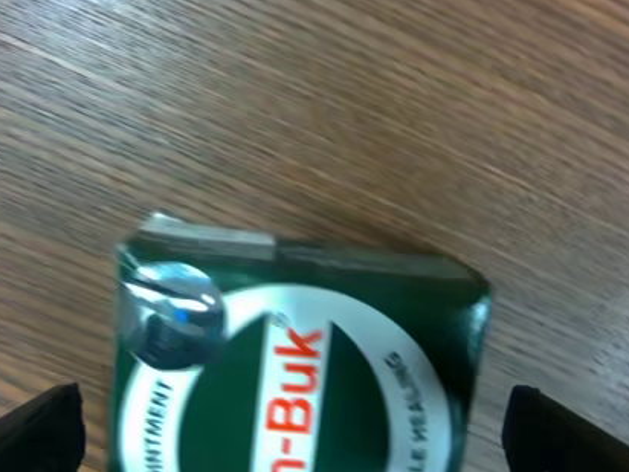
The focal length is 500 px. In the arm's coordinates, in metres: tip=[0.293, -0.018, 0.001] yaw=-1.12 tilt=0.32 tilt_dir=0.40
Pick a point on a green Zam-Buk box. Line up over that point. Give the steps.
Green Zam-Buk box: at (301, 344)
Where the gripper would land: (292, 411)
Offset right in the image ≈ 0.001 m
Offset up in the image ≈ 0.018 m
Image right, in the arm's axes = (cos(yaw), sin(yaw)) = (cos(-1.12), sin(-1.12)) = (0.436, -0.900)
Image up, in the arm's axes = (-sin(yaw), cos(yaw)) = (0.900, 0.436)
Move = offset right · image right + offset up · image up = 0.001 · (0.436, -0.900) + 0.018 · (0.900, 0.436) = (0.017, 0.007) m
Goal = tip + move = (0.293, -0.018) + (0.017, 0.007) = (0.310, -0.011) m
Distance to move = √(0.017² + 0.007²) = 0.018 m
Lined up before the move (within 0.02 m)? 0.018 < 0.02, so yes
